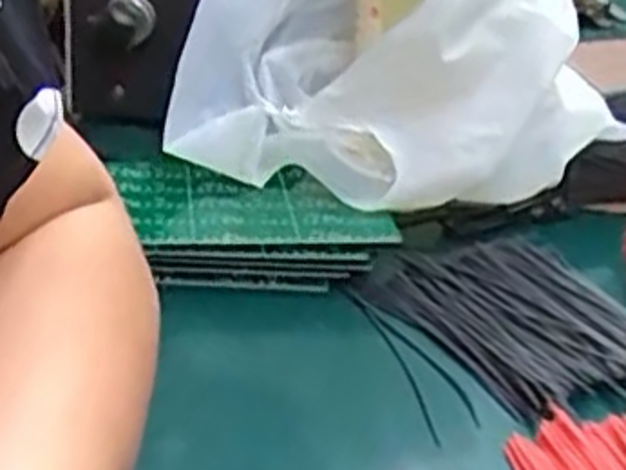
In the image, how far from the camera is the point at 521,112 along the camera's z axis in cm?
51.0

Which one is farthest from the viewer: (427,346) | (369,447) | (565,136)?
(565,136)

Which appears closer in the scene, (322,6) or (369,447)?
(369,447)

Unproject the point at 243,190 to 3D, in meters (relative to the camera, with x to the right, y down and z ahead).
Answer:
(-0.034, -0.022, 0.501)

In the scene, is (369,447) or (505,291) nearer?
(369,447)

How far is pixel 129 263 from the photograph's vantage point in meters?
0.340

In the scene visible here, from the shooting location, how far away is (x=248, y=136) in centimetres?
50.9

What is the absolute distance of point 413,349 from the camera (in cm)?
43.0

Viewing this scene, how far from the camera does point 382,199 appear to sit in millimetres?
487

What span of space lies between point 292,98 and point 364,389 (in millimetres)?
188

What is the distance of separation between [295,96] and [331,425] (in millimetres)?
210

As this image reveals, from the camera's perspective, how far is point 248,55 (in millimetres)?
535

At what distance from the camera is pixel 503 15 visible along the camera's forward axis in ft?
1.619

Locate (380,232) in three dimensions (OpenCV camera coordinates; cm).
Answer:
(3.1, -0.1, 47.5)

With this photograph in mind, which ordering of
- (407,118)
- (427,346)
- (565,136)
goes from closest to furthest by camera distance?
(427,346) → (407,118) → (565,136)

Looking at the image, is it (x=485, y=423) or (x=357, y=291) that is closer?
(x=485, y=423)

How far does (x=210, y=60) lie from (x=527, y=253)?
18.7 cm

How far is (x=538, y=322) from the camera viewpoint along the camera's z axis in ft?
1.435

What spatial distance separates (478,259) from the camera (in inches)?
18.99

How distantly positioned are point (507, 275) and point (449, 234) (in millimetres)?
62

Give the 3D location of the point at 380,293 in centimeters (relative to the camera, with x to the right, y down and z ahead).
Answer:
(3.1, 2.7, 46.7)

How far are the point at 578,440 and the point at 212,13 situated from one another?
0.284m

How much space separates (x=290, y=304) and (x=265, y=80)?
0.133m
